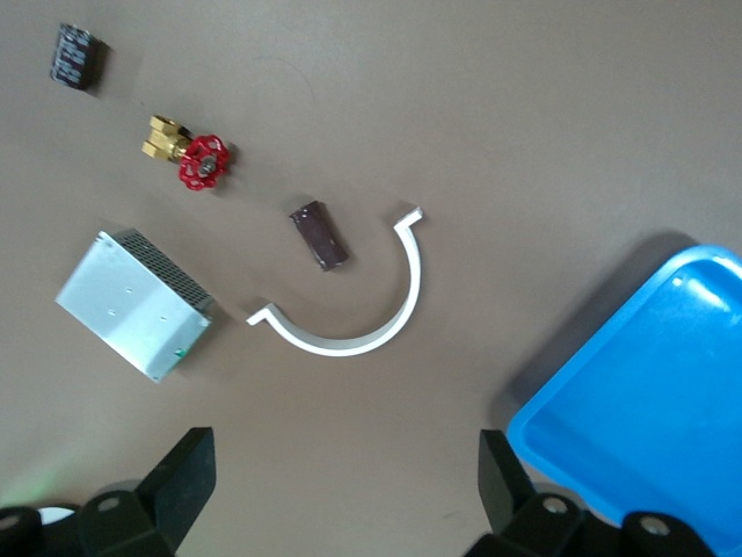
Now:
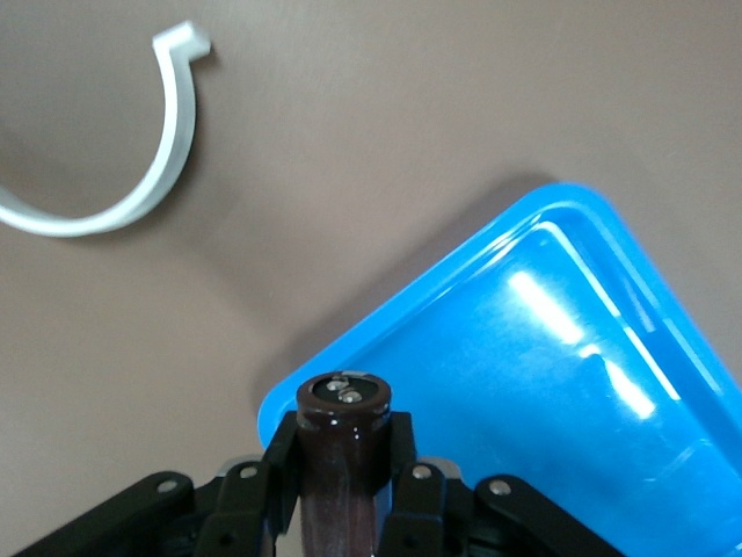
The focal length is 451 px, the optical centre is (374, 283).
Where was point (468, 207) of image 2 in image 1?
[618, 267]
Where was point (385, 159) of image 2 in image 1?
[553, 251]
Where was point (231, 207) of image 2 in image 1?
[453, 307]
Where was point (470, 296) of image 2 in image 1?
[631, 325]
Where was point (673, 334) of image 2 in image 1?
out of view
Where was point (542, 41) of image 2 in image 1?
[651, 146]
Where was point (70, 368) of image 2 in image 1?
[365, 428]
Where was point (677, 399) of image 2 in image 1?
out of view
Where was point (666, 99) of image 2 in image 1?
out of view
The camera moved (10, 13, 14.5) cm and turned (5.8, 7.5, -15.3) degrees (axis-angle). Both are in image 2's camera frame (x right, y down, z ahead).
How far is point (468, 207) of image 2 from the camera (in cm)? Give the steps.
In image 1: (618, 267)
Lens distortion: small
With the camera's turn undone = (618, 267) rotated by (-5.8, -7.5, 15.3) degrees = (539, 366)
Parallax in y = 366 - 207 = 159 px
Pixels from centre = 366 - 283 = 83 px
Depth = (focal length × move down - pixels from centre × move ahead) / parallax = (451 × 13 - 83 × 14.5) / 159 = (5863 - 1203.5) / 159 = 4659.5 / 159 = 29.3 cm
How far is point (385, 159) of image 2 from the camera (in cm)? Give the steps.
In image 1: (553, 251)
Lens distortion: small
With the camera's turn undone = (553, 251) rotated by (-5.8, -7.5, 15.3) degrees = (485, 335)
Parallax in y = 335 - 159 = 176 px
Pixels from centre = 335 - 283 = 52 px
Depth = (focal length × move down - pixels from centre × move ahead) / parallax = (451 × 13 - 52 × 14.5) / 176 = (5863 - 754) / 176 = 5109 / 176 = 29.0 cm
